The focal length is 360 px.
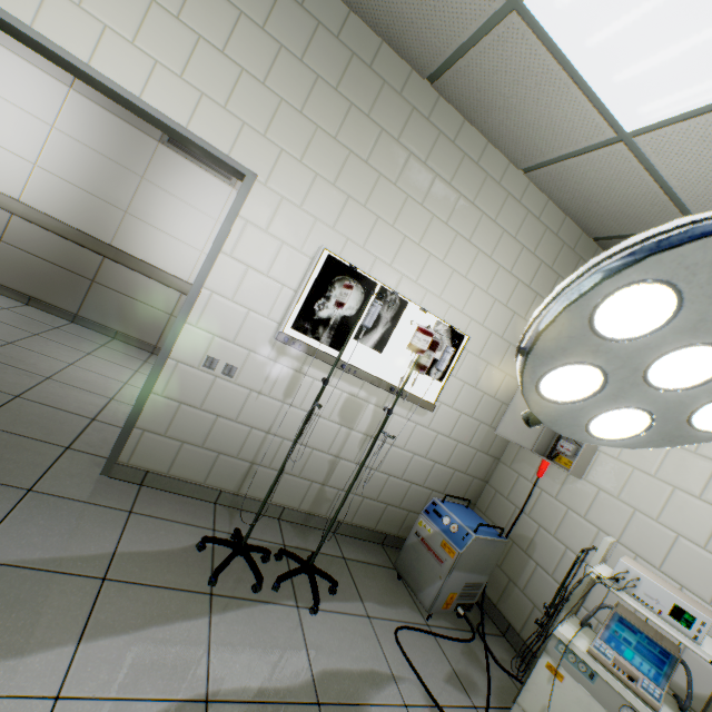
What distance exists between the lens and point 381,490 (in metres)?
3.04

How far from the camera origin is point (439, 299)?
2.84 m

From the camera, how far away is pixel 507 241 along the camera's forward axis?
2938 millimetres

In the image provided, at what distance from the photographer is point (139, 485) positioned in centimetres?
235

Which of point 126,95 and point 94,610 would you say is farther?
point 126,95

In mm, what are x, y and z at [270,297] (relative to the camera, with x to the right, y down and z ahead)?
(-573, -393, 2396)

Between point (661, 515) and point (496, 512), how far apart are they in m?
1.24

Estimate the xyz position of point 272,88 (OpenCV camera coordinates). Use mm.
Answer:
(-505, -1607, 2139)

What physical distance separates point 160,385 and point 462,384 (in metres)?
2.32

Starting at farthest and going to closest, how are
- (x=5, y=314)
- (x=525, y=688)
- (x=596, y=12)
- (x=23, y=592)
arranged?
(x=5, y=314)
(x=525, y=688)
(x=596, y=12)
(x=23, y=592)

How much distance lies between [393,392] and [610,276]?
7.15ft

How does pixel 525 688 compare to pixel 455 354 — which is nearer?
pixel 525 688

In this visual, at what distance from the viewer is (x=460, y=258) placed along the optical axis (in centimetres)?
282

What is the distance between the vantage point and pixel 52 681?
1.21 meters

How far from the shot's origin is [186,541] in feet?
6.86

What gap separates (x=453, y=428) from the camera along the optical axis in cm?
317

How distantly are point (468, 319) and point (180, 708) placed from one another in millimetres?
2801

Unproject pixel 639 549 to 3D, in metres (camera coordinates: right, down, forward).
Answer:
(1.82, 1.24, 2.29)

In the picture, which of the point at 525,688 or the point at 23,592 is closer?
the point at 23,592

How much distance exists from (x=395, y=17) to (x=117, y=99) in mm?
1669

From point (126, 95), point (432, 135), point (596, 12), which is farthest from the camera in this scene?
point (432, 135)

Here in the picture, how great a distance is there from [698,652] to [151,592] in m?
2.36

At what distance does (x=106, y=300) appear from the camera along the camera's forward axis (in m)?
4.79
